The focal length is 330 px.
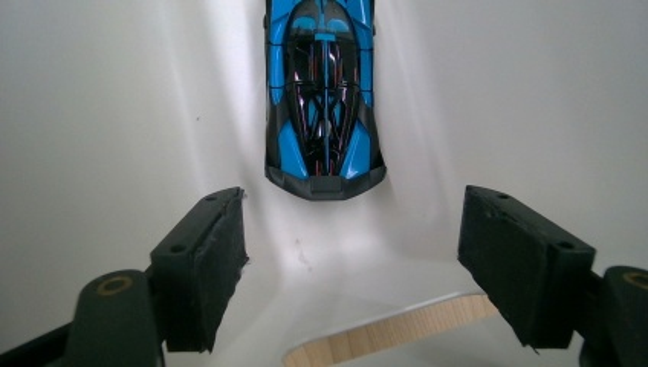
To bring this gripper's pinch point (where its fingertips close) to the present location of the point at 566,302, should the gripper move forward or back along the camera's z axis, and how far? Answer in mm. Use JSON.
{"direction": "back", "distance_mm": 41}

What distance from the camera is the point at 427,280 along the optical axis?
22.7 cm

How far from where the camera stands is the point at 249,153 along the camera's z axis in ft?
0.709

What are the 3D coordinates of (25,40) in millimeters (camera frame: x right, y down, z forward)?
(-181, -87, 201)

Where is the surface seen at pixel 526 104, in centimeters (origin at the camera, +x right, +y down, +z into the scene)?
(15.2, -5.9, 24.8)

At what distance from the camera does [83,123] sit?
202 mm

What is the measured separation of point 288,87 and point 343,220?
0.301 feet

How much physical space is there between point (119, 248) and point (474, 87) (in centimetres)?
26.2

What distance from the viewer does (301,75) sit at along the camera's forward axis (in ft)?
0.632

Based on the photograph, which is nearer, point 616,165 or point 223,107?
point 223,107

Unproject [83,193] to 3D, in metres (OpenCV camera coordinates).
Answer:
(-0.145, 0.006, 0.200)

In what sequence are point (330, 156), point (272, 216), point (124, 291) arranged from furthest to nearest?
point (272, 216) > point (330, 156) > point (124, 291)

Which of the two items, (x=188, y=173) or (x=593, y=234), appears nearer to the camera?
(x=188, y=173)

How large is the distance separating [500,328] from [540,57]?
20.4 centimetres

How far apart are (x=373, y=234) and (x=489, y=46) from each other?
166 mm

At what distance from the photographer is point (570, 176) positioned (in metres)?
0.250

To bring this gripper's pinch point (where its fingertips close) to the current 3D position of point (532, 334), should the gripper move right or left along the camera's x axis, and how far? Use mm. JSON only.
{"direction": "right", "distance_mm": 38}

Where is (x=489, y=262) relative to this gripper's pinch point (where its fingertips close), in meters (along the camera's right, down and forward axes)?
(0.037, 0.015, -0.021)

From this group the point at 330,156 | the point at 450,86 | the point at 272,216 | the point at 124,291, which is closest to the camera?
the point at 124,291

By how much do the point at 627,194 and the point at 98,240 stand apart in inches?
14.82

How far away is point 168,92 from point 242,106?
0.153 feet

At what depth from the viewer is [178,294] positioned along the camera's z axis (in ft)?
0.225

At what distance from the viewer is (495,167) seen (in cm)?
24.1

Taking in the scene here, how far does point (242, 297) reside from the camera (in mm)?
209

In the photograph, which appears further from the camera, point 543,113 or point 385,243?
point 543,113

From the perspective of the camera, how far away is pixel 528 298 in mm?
75

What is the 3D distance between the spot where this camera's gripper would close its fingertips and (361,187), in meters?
0.081
